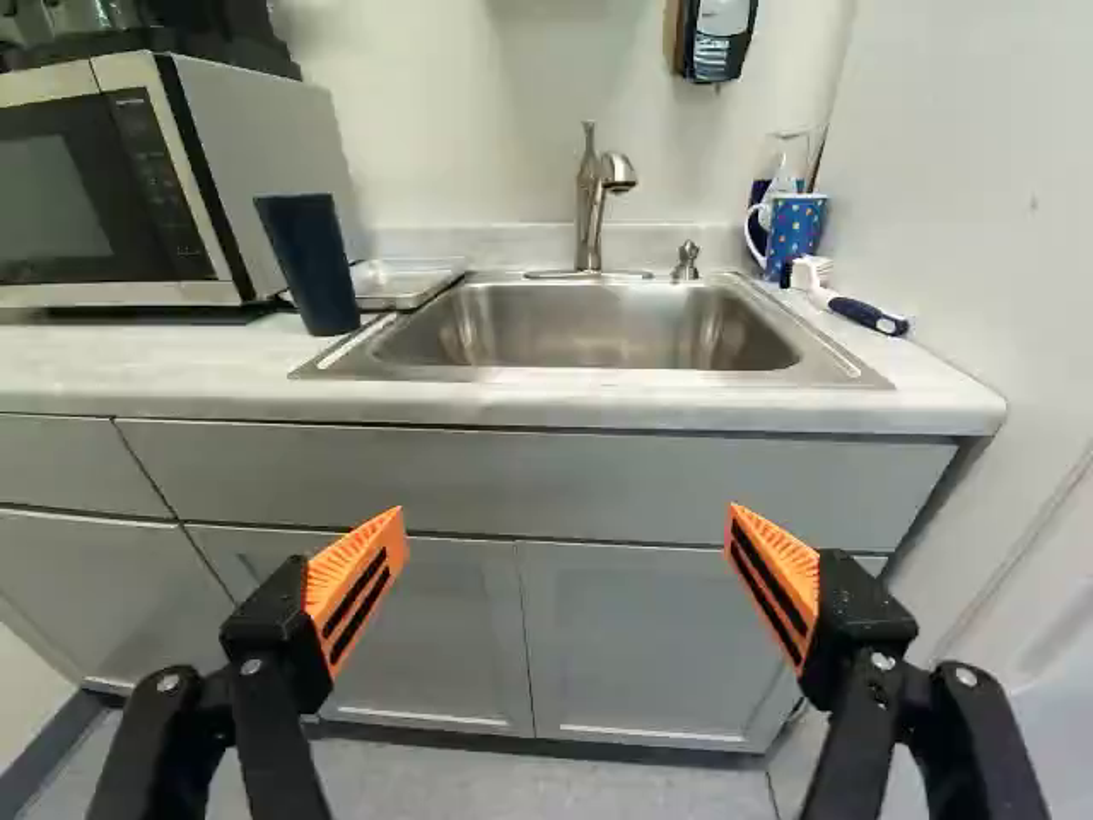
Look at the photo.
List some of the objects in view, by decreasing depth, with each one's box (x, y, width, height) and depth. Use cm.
1. stainless steel sink: [295, 275, 591, 111], 83.5 cm
2. clear plastic tray: [352, 256, 114, 55], 78.8 cm
3. blue polka dot mug: [745, 193, 83, 89], 69.4 cm
4. soap dispenser: [669, 0, 89, 84], 63.5 cm
5. gray cabinet: [188, 526, 345, 210], 62.4 cm
6. silver faucet: [576, 121, 61, 152], 60.5 cm
7. gray cabinet: [517, 542, 279, 210], 59.9 cm
8. dark blue cup: [254, 193, 106, 144], 49.4 cm
9. gray cabinet: [118, 419, 837, 133], 42.6 cm

